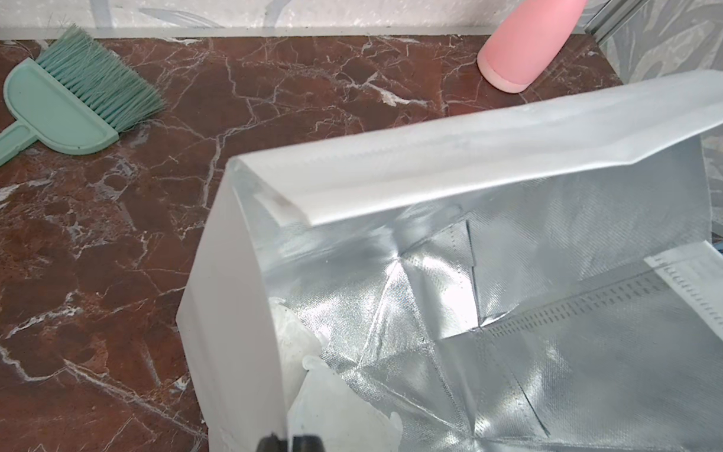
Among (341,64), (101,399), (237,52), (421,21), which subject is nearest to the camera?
(101,399)

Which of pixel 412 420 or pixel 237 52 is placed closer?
pixel 412 420

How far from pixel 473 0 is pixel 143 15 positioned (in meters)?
0.479

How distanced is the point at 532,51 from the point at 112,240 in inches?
21.58

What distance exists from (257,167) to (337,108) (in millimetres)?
412

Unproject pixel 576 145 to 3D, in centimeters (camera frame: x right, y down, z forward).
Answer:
(6.4, -2.3, 13.6)

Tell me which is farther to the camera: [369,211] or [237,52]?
[237,52]

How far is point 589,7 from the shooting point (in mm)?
767

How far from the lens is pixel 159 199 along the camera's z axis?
354mm

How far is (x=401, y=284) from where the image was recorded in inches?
15.29

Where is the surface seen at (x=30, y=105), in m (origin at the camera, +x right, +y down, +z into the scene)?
(-0.317, -0.110, 0.332)

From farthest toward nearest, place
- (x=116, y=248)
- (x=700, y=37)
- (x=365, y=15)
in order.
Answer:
1. (x=700, y=37)
2. (x=365, y=15)
3. (x=116, y=248)

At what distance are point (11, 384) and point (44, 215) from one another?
13.4 centimetres

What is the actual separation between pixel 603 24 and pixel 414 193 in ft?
2.829

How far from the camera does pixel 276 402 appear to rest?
93 millimetres

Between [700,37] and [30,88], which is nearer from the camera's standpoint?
[30,88]

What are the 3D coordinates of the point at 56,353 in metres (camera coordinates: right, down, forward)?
(-0.238, 0.094, 0.272)

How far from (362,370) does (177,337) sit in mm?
161

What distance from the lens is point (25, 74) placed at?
1.117 feet

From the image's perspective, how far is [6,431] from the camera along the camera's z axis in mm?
242

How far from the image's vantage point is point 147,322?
12.12 inches

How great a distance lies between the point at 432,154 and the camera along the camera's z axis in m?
0.114

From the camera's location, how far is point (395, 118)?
1.686ft
